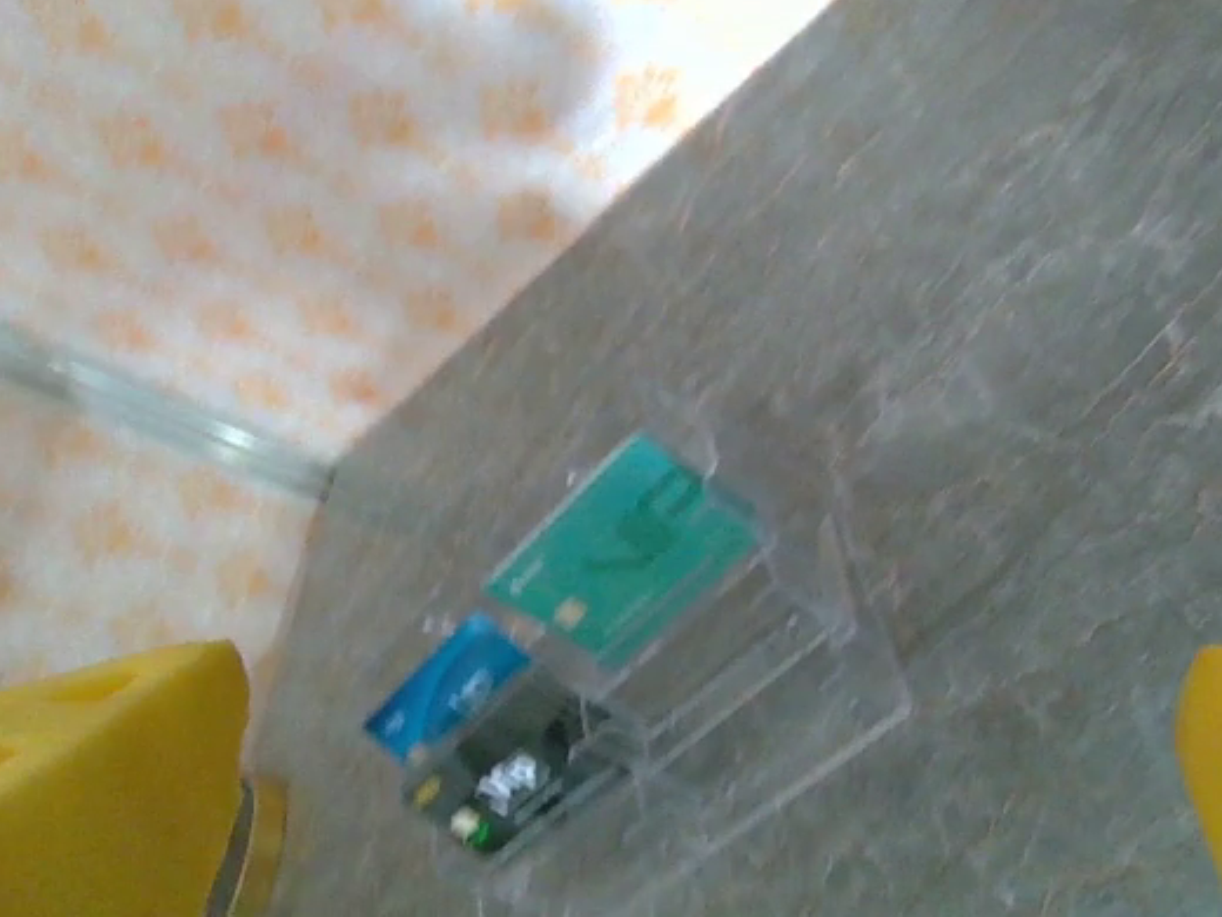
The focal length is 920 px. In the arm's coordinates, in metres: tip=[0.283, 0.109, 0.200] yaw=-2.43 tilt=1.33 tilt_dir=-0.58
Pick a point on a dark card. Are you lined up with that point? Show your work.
Dark card: pixel (506, 777)
Spot straight below the gripper: right of the picture
Gap right in the picture ~ -0.258 m
Gap up in the picture ~ 0.079 m
Picture right, in the arm's axes = (cos(yaw), sin(yaw)) = (cos(-2.43), sin(-2.43)) = (-0.757, -0.653)
Picture up, in the arm's axes = (-sin(yaw), cos(yaw)) = (0.653, -0.757)
Move = gap right * picture right + gap up * picture up = -0.258 * (-0.757, -0.653) + 0.079 * (0.653, -0.757) = (0.247, 0.109) m
New position = tip + move = (0.283, 0.109) + (0.247, 0.109) = (0.530, 0.218) m
Length of the move = sqrt(0.247**2 + 0.109**2) = 0.270 m
Lined up (within 0.02 m)? 0.270 >= 0.02, so no
